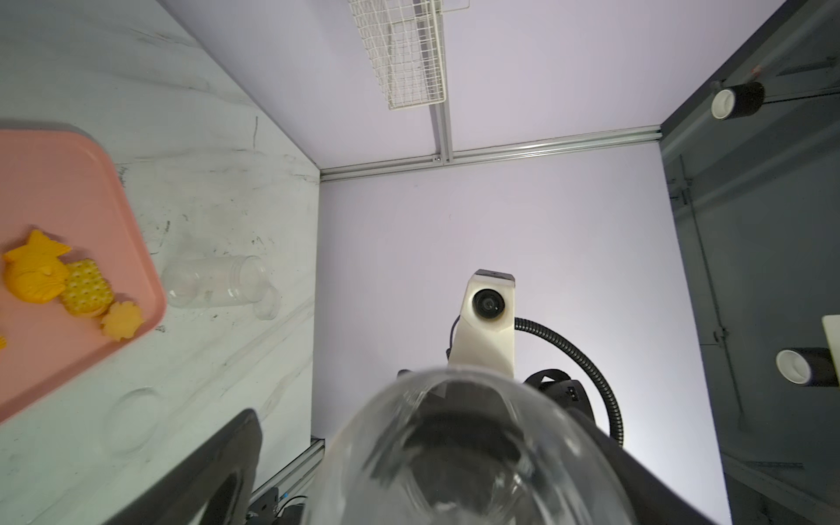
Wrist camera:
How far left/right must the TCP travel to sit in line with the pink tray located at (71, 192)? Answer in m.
From here, 0.361 meters to the left.
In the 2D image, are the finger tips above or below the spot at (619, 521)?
In the 2D image, the finger tips are above the spot at (619, 521).
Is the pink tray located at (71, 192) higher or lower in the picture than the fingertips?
The pink tray located at (71, 192) is higher in the picture.
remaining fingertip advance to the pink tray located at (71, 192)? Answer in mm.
The pink tray located at (71, 192): 244 millimeters.
